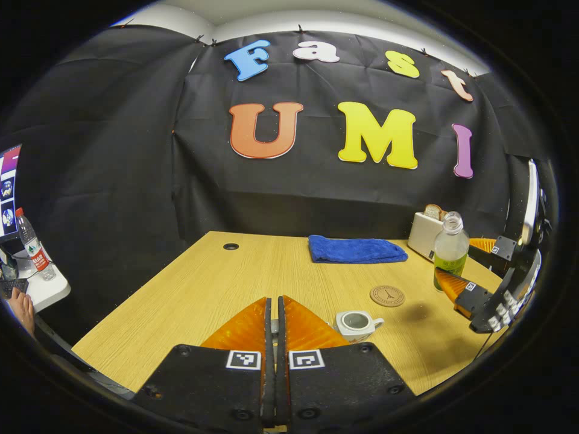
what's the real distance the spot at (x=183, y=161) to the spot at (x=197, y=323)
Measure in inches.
27.8 inches.
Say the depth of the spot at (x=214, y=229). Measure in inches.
29.8 inches.
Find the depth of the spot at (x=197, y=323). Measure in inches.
9.6 inches.
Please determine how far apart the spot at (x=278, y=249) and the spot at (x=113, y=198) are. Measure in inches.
24.4 inches.
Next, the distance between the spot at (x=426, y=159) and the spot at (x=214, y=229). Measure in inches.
37.0 inches.
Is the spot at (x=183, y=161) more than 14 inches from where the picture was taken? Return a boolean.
True
